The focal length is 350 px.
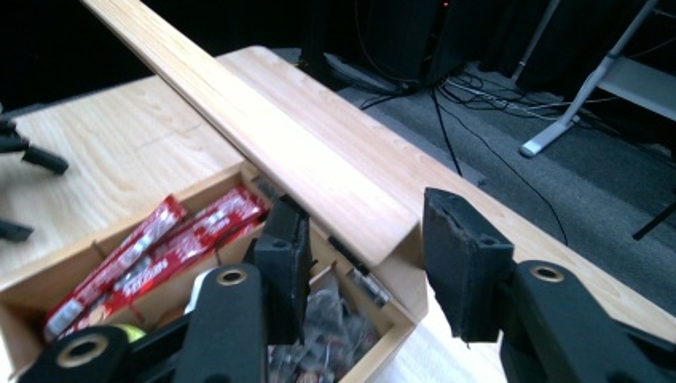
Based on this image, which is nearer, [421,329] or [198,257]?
[198,257]

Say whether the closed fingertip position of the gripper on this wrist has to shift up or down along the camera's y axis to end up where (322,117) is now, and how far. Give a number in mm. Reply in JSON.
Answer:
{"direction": "up", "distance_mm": 122}

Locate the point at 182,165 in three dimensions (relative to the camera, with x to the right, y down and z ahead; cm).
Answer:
(-19.9, -3.4, 44.4)

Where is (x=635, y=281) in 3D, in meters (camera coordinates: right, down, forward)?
(1.007, 0.305, 1.163)

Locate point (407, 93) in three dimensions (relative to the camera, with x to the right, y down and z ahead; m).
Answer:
(0.360, -0.505, 1.785)

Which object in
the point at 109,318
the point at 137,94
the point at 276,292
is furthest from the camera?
the point at 137,94

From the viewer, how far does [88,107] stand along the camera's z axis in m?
0.501

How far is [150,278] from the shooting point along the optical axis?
27.6cm

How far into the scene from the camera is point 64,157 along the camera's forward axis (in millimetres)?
433

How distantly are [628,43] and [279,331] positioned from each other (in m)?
2.041

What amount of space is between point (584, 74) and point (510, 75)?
36.7cm

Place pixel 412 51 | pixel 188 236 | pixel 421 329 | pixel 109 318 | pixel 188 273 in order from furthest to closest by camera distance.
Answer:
pixel 412 51
pixel 421 329
pixel 188 236
pixel 188 273
pixel 109 318

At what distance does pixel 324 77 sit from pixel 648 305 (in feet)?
5.354

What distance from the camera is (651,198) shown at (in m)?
1.447

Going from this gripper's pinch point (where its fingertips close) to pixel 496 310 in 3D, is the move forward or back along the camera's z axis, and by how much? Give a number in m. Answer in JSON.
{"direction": "back", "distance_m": 0.040}

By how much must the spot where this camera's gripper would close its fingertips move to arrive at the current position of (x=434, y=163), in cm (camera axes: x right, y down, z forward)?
(13.0, -4.6, 38.4)

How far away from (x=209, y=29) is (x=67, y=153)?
1044 millimetres

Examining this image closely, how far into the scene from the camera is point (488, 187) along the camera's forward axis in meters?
1.403

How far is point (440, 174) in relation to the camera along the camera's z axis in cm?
48.2

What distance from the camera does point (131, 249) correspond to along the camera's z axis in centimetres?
28.3

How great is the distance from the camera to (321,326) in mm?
258

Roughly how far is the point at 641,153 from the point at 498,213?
5.768 feet

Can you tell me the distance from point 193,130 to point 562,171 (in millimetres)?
1568

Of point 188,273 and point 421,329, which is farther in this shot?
point 421,329

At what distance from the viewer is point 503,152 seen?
1.564 m

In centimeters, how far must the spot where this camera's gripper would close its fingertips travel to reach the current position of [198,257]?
21.7

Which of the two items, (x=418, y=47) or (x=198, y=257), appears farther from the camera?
(x=418, y=47)
